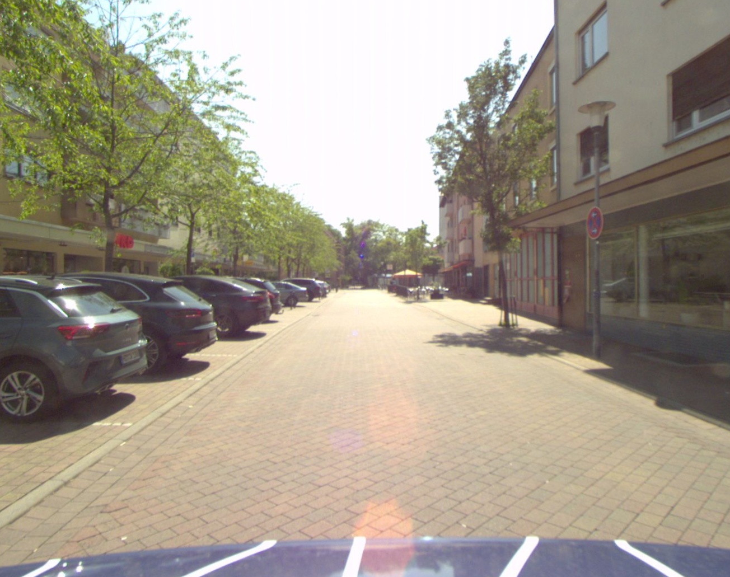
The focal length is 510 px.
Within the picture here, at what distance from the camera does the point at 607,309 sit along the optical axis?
44.7 ft

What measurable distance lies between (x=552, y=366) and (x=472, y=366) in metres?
1.55

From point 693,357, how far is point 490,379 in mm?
4143

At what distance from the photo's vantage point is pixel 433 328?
16.7 meters

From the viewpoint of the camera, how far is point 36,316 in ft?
18.0

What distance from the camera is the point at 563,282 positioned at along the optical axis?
15.3m

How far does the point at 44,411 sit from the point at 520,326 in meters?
14.0

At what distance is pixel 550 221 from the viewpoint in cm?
1306

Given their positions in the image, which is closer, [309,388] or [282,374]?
[309,388]

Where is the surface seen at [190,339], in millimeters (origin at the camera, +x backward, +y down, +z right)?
(-8203, 820, -2823)

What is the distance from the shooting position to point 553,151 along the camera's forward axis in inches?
714

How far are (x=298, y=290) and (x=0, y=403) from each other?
24153 mm

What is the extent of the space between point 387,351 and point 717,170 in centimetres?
688

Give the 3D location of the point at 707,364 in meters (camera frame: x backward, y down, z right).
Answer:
(-9.13, 1.36, 6.10)

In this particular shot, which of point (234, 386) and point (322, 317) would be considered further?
point (322, 317)

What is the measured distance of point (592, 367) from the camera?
9.19 m

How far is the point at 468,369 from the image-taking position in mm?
9227

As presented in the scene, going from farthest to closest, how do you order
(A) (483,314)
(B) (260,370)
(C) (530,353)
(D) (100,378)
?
(A) (483,314) → (C) (530,353) → (B) (260,370) → (D) (100,378)

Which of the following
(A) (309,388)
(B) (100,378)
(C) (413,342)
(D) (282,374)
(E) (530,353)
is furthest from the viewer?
(C) (413,342)

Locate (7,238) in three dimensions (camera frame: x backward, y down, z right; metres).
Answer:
(-17.80, -1.74, -12.57)

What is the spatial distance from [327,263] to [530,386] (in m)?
63.3

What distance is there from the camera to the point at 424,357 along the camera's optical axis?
10711 millimetres

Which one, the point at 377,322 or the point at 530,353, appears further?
the point at 377,322
